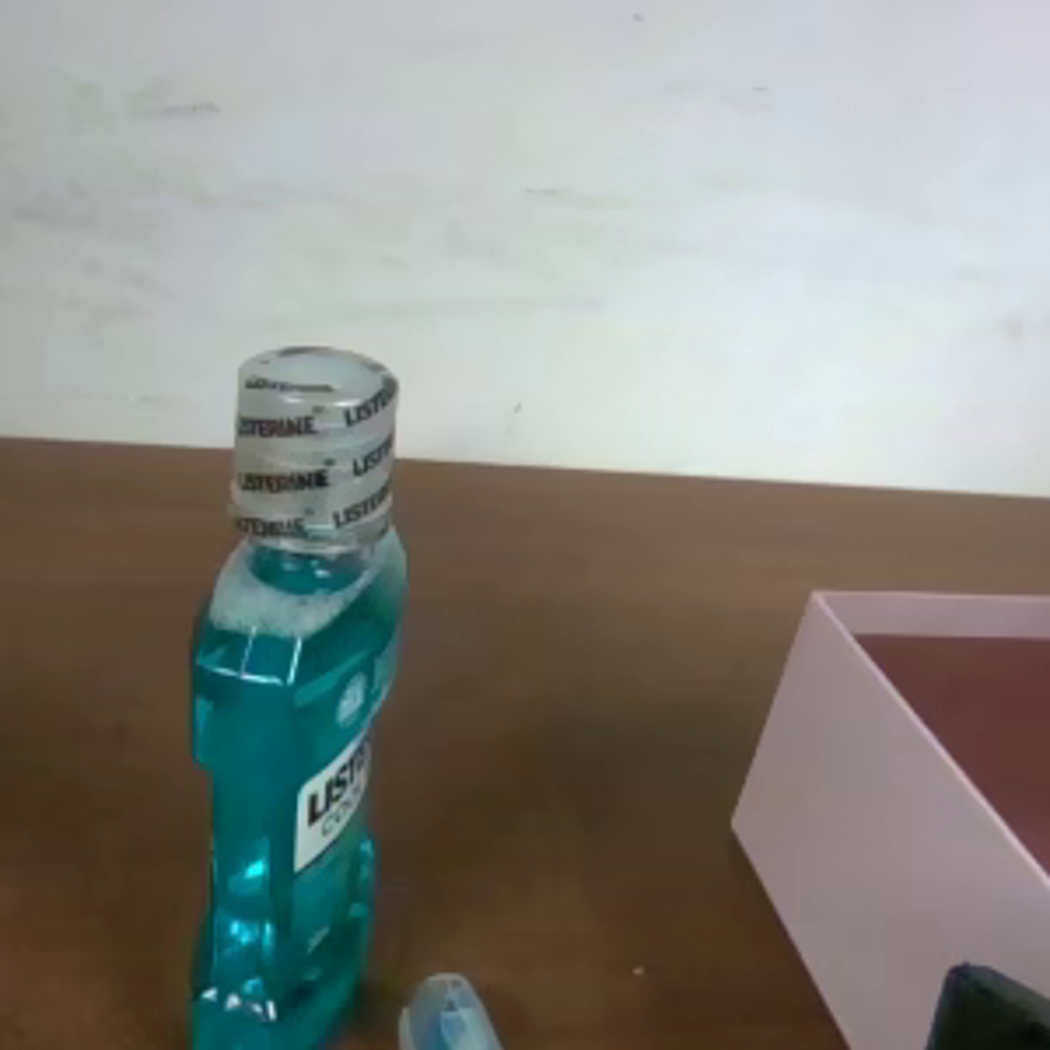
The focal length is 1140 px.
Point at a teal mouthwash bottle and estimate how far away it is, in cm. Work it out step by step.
Position in the image: (306, 596)
Endpoints: (193, 704), (368, 723)
Apparent size = sqrt((368 - 193)^2 + (723 - 704)^2) = 176 px
Real size ≈ 3.8 cm
Distance from the camera = focal length * real size / apparent size = 1140 * 3.8 / 176 = 24.6 cm
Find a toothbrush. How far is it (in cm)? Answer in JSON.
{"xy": [446, 1044], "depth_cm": 27.6}
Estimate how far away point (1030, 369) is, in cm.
63.0
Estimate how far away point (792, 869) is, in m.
0.345
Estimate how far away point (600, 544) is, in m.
0.563
